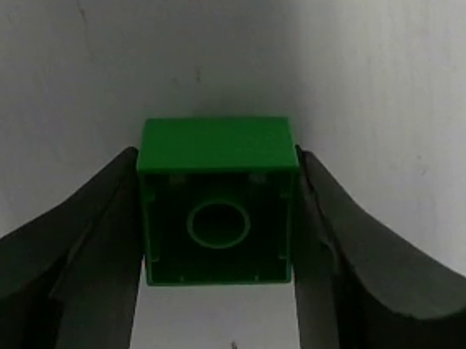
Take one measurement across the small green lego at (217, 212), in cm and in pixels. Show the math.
True size ~ 3.5 cm
Endpoints: (217, 119), (217, 283)
Size in pixels = 283 - 119 = 164 px
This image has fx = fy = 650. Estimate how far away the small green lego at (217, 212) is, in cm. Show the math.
Distance from the camera = focal length * true size / size in pixels = 650 * 3.5 / 164 = 13.9 cm
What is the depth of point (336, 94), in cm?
15.0
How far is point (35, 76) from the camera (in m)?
0.144
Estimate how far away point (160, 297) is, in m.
0.175
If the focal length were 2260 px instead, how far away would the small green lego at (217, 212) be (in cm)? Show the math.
Distance from the camera = focal length * true size / size in pixels = 2260 * 3.5 / 164 = 48.2 cm
